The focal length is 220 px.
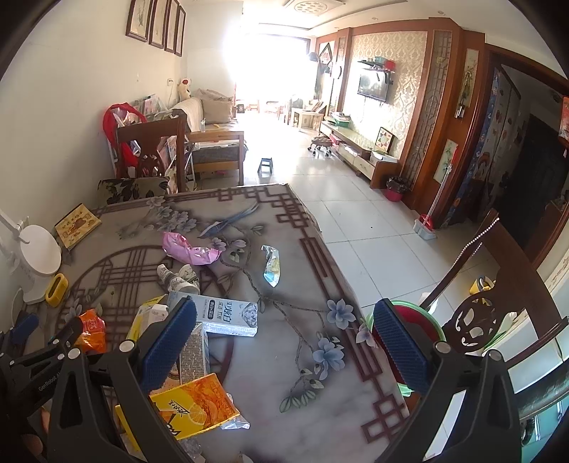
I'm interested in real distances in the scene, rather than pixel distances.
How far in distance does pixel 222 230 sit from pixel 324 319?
324mm

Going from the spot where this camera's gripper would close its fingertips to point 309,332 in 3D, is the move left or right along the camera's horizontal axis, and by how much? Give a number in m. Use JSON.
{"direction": "right", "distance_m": 0.041}

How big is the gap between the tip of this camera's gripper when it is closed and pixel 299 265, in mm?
344

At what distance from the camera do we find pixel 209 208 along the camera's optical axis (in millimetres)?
598

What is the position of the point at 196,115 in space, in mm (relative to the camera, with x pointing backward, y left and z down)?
(-2190, 1075, -1516)

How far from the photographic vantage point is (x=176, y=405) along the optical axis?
15.7cm

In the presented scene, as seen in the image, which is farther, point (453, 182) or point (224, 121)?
point (224, 121)

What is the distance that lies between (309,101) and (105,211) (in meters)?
4.854

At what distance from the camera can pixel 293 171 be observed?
2610mm

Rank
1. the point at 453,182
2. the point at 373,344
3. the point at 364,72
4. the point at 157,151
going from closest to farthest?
the point at 373,344, the point at 157,151, the point at 453,182, the point at 364,72

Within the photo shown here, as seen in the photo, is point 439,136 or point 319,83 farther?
point 319,83

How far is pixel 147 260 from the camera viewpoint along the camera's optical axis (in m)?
0.431

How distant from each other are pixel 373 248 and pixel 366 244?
7.1cm

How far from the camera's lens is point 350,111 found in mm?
3227

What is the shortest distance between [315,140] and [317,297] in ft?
10.671

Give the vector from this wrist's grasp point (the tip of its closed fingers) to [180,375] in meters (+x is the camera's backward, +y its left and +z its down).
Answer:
(-0.095, 0.140, 0.142)

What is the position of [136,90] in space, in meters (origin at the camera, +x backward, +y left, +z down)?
(-1.016, 1.066, -1.068)

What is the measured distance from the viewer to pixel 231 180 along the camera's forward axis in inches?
87.85

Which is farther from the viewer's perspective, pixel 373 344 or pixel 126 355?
pixel 373 344

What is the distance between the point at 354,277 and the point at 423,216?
1.216 meters

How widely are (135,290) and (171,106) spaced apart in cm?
256.0

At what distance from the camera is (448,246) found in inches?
71.01

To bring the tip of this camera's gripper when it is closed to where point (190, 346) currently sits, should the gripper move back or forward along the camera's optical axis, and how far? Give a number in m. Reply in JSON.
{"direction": "forward", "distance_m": 0.135}

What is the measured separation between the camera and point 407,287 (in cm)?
139.2

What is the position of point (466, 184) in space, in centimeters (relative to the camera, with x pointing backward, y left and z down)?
(-166.8, -191.9, -58.6)

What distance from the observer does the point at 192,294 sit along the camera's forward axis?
34.3cm

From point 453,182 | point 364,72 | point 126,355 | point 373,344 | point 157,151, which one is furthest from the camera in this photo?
point 364,72
